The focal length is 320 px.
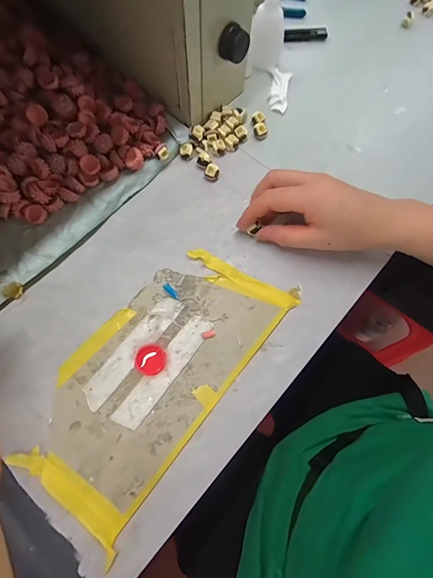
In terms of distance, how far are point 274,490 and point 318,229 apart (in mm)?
299

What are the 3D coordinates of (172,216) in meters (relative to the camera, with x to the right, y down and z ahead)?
(-0.048, -0.079, 0.340)

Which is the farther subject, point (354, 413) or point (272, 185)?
point (354, 413)

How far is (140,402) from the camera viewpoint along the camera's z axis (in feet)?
0.90

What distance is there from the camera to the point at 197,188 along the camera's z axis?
1.169 feet

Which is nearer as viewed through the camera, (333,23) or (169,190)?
(169,190)

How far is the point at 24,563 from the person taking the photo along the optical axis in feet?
0.76

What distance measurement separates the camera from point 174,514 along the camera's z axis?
0.25 metres

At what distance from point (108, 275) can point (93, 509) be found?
0.20 m

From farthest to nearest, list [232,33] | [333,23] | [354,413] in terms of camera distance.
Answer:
[333,23] → [354,413] → [232,33]

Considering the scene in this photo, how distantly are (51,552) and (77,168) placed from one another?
337 millimetres

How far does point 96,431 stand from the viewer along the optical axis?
0.27 m

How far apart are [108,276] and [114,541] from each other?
220 millimetres

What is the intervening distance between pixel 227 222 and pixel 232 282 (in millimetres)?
71

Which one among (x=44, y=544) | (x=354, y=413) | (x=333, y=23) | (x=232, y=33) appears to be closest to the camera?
(x=44, y=544)

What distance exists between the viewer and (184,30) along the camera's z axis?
0.28 meters

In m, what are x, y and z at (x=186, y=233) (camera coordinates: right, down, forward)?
(-0.032, -0.059, 0.335)

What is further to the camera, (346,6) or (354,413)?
(346,6)

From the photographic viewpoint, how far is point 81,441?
262mm

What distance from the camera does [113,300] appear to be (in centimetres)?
30.6

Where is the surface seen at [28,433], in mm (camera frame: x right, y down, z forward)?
(-160, 122, 267)

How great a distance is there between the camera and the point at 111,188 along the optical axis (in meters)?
0.34

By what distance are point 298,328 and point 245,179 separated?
0.591 ft
